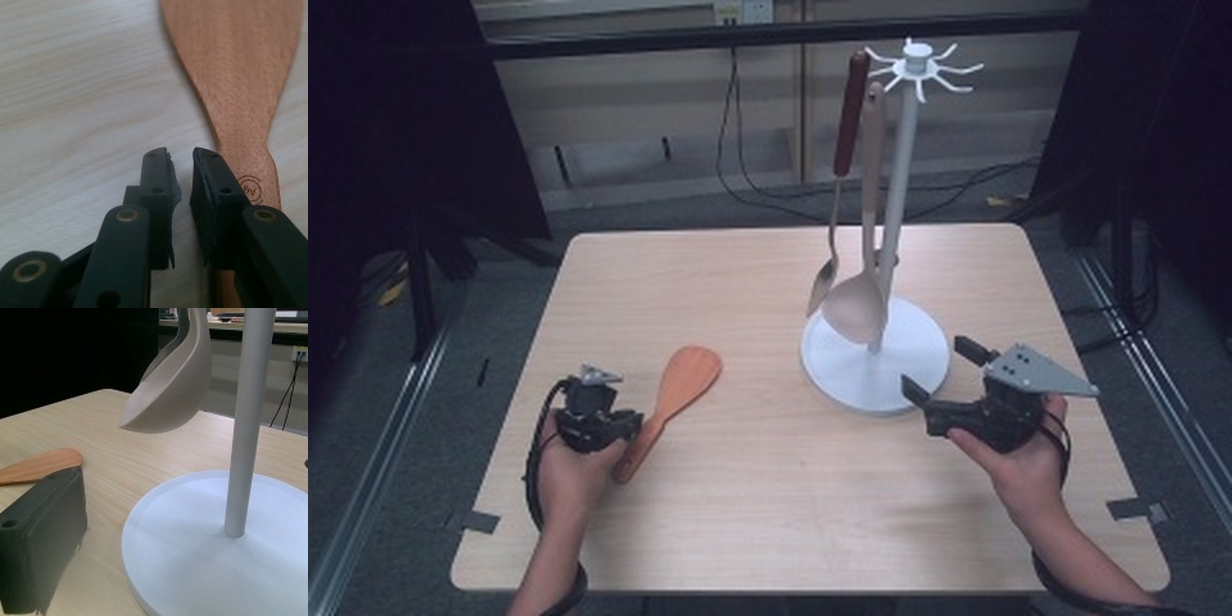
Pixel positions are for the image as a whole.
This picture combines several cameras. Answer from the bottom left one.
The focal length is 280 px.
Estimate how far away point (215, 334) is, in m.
1.128
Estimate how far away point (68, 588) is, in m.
0.219
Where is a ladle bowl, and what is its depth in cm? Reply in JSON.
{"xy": [175, 385], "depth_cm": 13.7}
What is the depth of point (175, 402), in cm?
14.3
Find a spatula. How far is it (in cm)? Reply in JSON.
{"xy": [1, 476], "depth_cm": 35.8}
